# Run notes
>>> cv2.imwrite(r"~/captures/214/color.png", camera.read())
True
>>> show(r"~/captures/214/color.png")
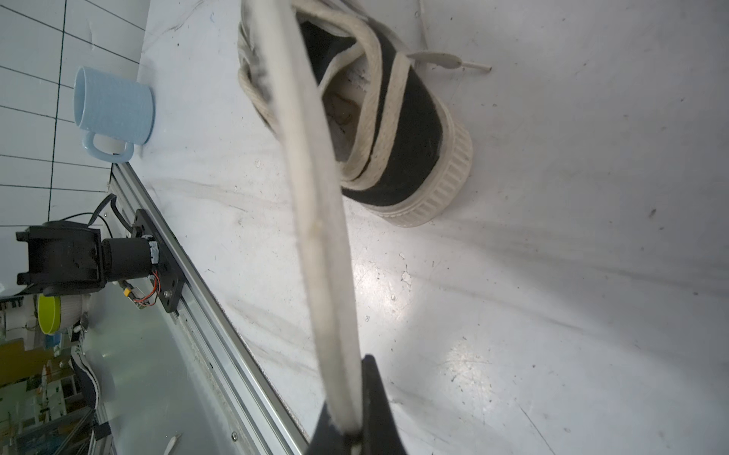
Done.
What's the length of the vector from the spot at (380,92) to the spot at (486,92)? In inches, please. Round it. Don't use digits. Three inches
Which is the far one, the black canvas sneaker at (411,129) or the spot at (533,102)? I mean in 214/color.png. The spot at (533,102)
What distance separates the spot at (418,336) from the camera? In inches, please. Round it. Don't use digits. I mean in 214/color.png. Seven inches
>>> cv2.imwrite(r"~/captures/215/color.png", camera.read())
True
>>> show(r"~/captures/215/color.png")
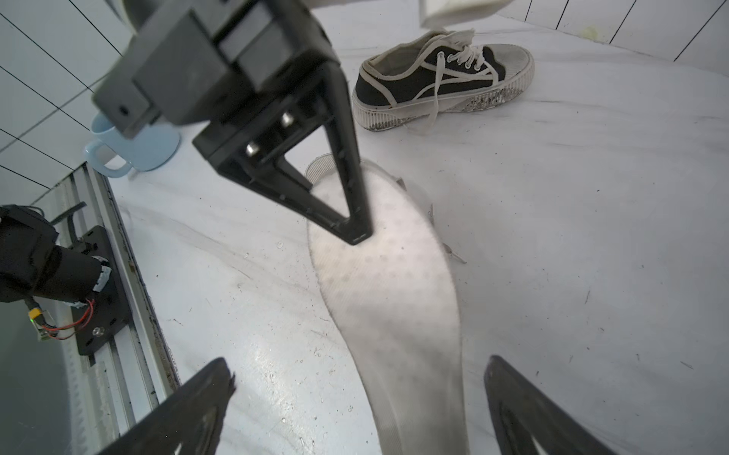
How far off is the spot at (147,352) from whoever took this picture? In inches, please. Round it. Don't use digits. Twelve inches
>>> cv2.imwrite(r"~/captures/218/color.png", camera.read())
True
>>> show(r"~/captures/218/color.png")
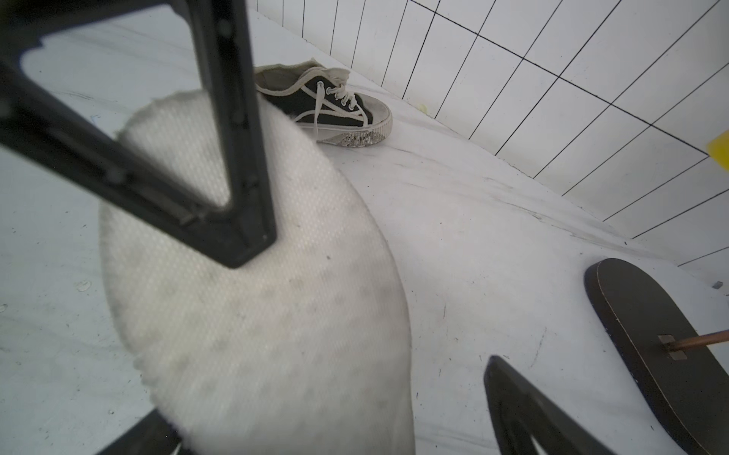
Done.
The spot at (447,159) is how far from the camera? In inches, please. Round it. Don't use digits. Eighteen inches
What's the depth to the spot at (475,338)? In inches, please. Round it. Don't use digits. Eleven inches
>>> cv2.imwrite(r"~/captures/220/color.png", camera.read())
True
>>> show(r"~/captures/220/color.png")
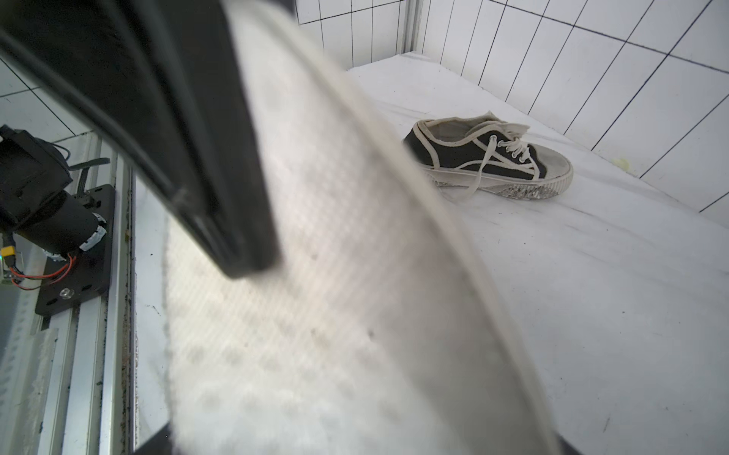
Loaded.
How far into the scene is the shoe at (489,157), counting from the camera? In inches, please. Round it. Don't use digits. Thirteen inches
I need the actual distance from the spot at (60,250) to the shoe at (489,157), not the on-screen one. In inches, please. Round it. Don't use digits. Twenty-two inches
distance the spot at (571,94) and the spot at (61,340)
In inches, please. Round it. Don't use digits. Thirty-one inches
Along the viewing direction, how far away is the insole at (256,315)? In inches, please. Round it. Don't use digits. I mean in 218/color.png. Three inches
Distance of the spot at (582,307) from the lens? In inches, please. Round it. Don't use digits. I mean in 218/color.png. Thirteen inches
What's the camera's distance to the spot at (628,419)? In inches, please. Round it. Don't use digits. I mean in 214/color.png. Five inches
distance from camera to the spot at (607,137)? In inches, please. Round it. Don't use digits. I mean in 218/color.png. Fifteen inches
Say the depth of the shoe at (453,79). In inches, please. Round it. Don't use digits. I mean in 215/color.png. Thirteen inches
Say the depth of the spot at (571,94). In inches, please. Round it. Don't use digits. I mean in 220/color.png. Seventeen inches
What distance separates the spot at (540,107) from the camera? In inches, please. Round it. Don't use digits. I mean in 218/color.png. Sixteen inches
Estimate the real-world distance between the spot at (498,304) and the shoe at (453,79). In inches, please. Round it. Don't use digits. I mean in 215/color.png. Ten inches
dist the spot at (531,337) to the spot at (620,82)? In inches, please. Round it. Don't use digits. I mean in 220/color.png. Sixteen inches
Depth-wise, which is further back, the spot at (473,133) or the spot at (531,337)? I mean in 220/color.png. The spot at (473,133)
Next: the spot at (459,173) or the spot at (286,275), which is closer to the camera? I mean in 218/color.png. The spot at (286,275)
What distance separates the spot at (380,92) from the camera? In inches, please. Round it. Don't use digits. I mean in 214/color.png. Five inches
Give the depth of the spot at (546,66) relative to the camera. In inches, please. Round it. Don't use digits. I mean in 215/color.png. Fifteen inches
